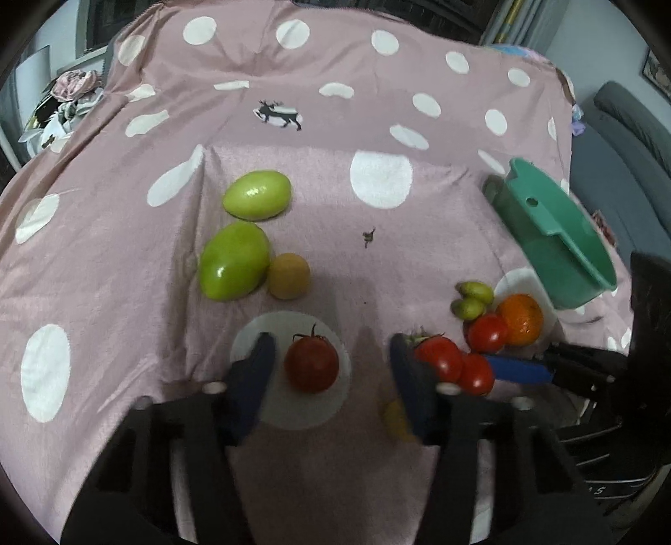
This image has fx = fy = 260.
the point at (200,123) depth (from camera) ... 24 centimetres.
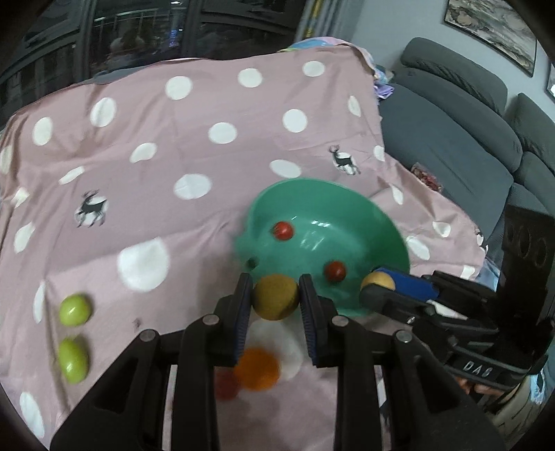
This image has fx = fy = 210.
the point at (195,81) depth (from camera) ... 43 centimetres.
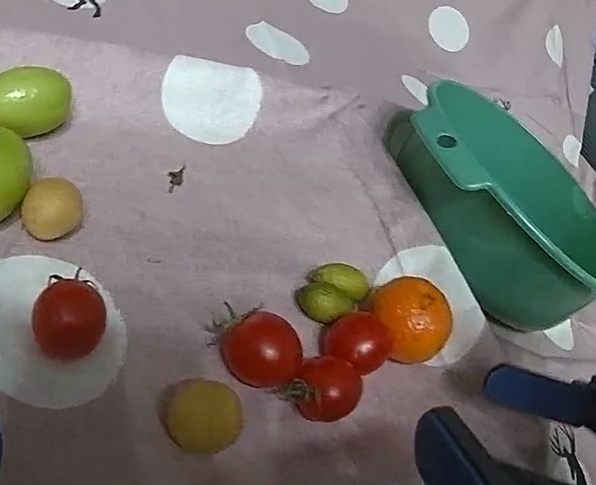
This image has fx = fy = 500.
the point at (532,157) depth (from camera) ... 42 centimetres.
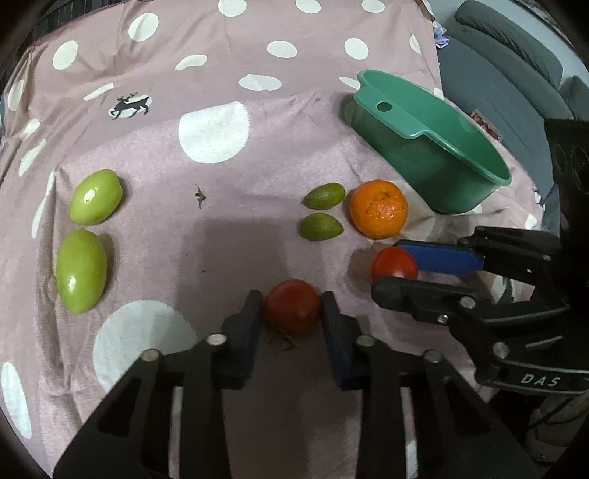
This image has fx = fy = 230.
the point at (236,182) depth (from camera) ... 17 centimetres.
